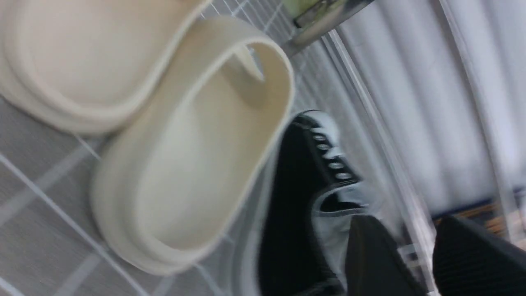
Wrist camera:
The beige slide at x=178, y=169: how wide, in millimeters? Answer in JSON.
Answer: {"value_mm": 91}
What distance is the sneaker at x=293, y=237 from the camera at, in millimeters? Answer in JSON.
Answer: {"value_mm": 278}
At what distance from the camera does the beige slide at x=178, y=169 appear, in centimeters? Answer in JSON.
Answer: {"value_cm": 24.0}
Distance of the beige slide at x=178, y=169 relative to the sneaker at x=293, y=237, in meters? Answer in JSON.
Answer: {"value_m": 0.101}
